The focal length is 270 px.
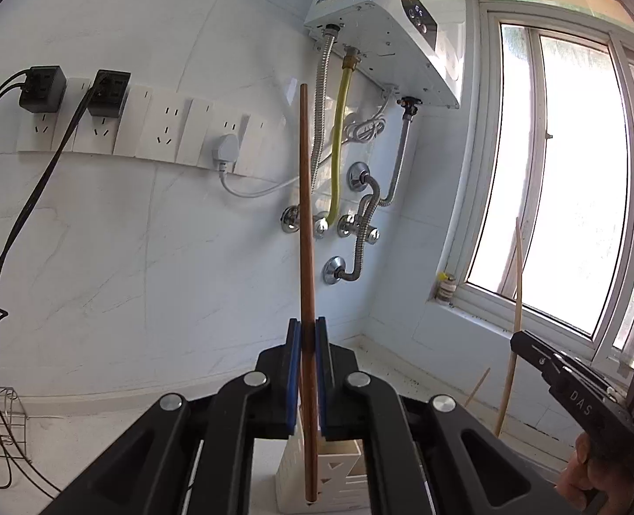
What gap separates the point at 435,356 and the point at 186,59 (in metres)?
0.79

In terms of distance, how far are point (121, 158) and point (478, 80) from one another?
867mm

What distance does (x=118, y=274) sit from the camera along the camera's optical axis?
28.8cm

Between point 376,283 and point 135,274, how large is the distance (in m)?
0.60

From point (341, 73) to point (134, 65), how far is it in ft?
1.15

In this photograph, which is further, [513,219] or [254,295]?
[513,219]

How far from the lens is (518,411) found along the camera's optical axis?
43.9cm

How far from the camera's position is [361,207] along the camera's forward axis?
0.51 meters

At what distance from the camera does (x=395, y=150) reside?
1.976 feet

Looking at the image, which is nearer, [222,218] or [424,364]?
[222,218]

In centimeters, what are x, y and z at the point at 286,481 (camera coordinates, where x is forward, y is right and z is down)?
(23.8, -3.5, 26.6)

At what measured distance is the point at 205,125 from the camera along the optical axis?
299 mm

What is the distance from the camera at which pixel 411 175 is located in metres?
0.68

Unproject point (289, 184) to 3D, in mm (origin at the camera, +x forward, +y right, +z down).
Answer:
(435, -45, -121)

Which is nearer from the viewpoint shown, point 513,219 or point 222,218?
point 222,218

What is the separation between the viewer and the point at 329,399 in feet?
0.24

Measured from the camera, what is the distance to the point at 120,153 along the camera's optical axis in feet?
0.78

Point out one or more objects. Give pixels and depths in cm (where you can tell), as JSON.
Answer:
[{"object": "tiled wall", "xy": [138, 241], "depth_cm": 29.8}, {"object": "white utensil holder", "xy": [340, 491], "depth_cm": 23.3}, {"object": "counter", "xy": [106, 439]}, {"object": "dark brown chopstick", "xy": [306, 241], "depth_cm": 13.1}, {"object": "window", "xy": [578, 187]}]
